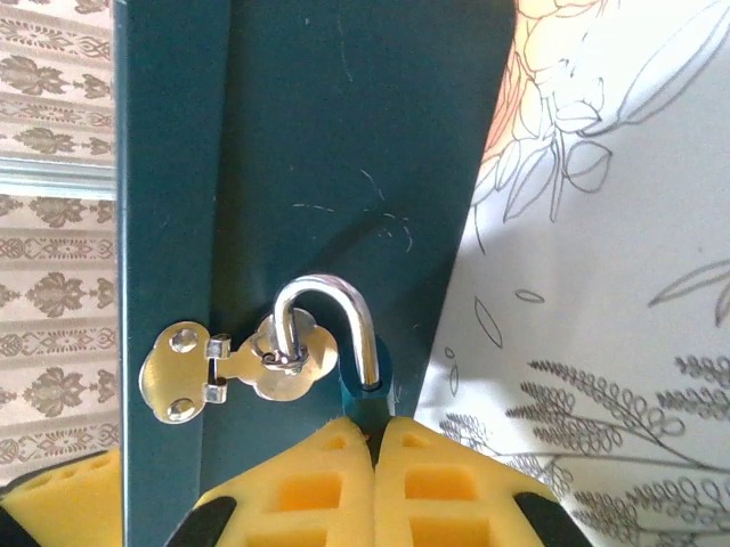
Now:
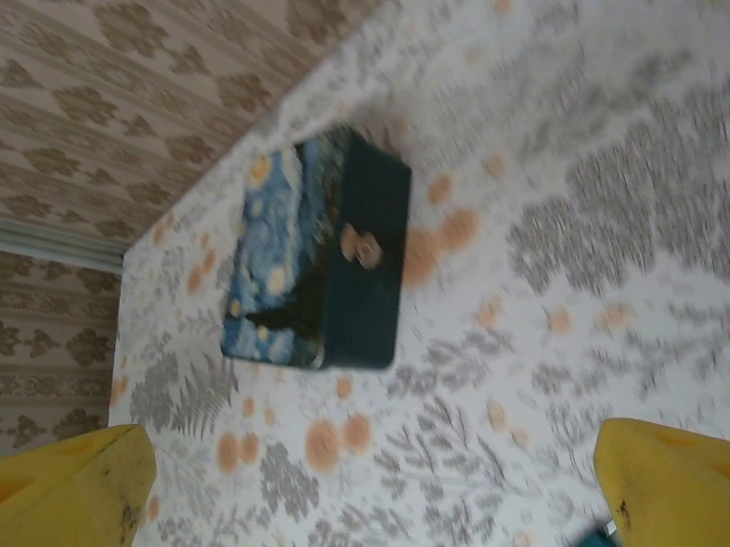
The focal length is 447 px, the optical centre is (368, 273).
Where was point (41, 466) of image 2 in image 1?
on the gripper
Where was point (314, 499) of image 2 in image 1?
out of view
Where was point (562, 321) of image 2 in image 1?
out of view
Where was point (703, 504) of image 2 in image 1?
on the gripper
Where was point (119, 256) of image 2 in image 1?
hidden
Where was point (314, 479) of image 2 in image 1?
out of view
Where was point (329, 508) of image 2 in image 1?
out of view
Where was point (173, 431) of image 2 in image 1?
hidden
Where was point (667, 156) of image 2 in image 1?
out of view
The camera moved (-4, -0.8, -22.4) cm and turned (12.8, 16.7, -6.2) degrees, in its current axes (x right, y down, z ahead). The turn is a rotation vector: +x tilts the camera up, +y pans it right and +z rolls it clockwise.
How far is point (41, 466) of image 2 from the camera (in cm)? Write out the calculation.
Same point in image 1: it moves with the camera, so can't triangulate
Depth by eye: about 7.3 cm
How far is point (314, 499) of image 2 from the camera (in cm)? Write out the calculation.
Same point in image 1: out of view, so can't triangulate
Depth by eye: about 36.0 cm
